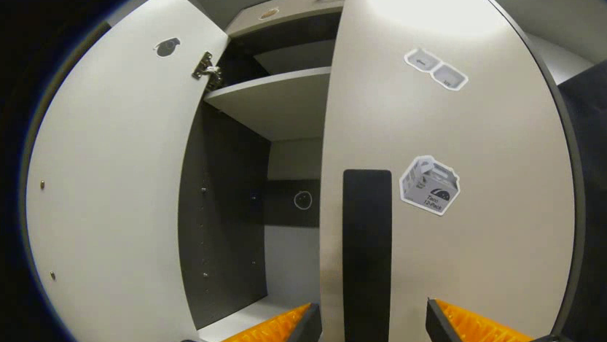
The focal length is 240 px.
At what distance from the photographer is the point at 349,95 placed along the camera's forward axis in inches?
7.60

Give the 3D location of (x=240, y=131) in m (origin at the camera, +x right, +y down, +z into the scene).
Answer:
(-0.137, -0.096, 0.481)

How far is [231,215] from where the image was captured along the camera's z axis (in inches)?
17.18

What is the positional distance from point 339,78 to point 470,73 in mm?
128

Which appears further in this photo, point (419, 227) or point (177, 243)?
point (177, 243)

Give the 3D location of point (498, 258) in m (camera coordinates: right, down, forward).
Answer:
(0.146, 0.074, 0.119)

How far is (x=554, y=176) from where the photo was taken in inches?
4.48

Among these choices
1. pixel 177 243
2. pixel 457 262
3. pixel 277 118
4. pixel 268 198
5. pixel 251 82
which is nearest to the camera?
pixel 457 262

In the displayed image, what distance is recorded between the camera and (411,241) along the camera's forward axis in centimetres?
14.7

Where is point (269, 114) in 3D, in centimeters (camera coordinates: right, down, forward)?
(-7.1, -12.4, 44.0)

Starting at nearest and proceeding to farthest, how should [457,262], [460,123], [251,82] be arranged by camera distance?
[457,262] < [460,123] < [251,82]

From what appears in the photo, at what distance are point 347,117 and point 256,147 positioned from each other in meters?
0.376

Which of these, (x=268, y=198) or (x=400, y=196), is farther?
(x=268, y=198)

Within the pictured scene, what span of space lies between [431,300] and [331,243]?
0.282 feet

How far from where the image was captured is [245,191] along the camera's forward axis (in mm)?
487

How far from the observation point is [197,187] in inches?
14.18

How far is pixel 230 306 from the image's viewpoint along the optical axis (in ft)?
1.228

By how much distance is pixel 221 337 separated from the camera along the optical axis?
0.910 ft

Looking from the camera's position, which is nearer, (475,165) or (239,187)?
(475,165)

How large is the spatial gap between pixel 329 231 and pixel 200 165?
28.9cm

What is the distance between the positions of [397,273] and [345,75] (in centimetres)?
19.8

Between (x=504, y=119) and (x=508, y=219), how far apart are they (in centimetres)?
10.1

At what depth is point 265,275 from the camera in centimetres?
51.1
